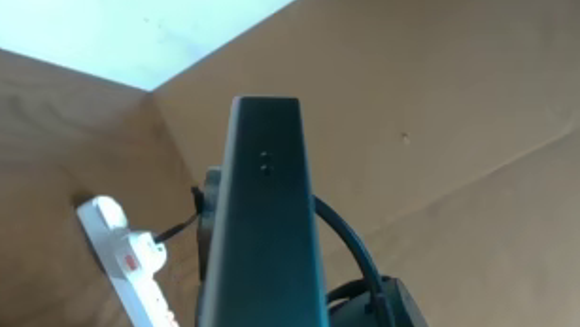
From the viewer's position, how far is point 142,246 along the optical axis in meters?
0.66

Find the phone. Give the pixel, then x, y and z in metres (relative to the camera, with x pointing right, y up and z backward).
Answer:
[263, 297], at (-0.003, -0.017, -0.075)

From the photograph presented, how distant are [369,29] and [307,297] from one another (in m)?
0.99

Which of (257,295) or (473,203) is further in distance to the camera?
(473,203)

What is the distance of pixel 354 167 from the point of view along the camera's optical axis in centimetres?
103.7

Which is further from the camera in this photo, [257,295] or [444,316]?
[444,316]

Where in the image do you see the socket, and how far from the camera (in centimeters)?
[133,278], 66.5 centimeters

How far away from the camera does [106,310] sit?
0.64 m

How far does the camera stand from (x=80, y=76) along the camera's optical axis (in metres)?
0.88

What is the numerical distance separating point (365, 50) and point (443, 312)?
44.7 cm

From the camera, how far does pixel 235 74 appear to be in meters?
1.08

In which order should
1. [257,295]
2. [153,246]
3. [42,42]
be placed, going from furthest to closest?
1. [42,42]
2. [153,246]
3. [257,295]

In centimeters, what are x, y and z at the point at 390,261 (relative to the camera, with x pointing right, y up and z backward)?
(16.4, -16.4, -102.5)

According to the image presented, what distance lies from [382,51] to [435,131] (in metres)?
0.15

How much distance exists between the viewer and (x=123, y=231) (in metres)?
0.69

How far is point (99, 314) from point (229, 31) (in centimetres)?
57.5

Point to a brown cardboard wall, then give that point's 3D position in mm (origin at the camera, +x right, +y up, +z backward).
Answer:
(528, 108), at (364, 83, -976)

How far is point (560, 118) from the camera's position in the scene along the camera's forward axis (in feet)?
3.17

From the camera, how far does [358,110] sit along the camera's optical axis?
1.03m

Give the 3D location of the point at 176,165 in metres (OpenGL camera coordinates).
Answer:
(-0.201, -0.004, -1.072)
